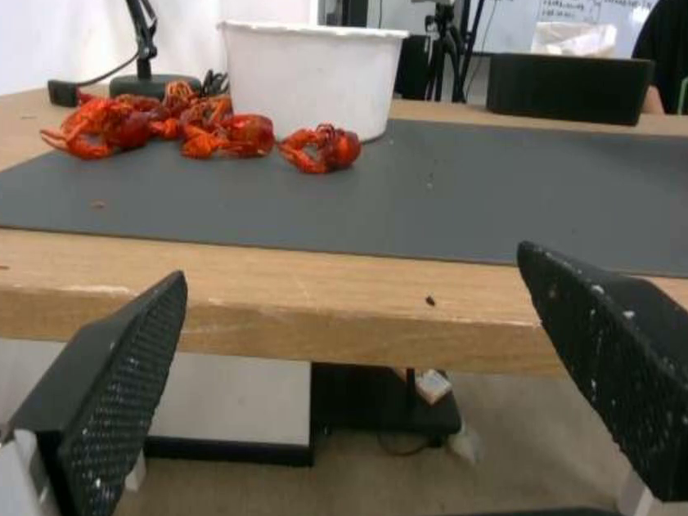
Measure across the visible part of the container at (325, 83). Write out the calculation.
Actual size: about 17.8 cm
Edge pixels: (230, 78), (393, 87)
Apparent size = sqrt((393 - 230)^2 + (87 - 78)^2) = 163 px
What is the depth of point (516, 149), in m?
0.459
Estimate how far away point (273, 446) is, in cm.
106.2
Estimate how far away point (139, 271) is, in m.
0.201
